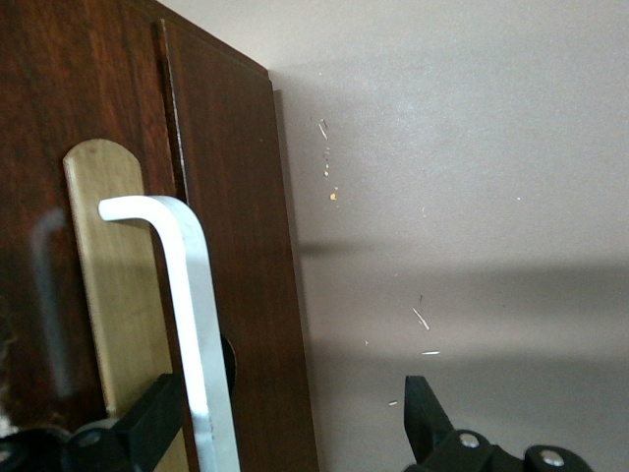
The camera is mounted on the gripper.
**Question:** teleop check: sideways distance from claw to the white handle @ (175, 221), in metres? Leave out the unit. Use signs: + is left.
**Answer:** 0.033

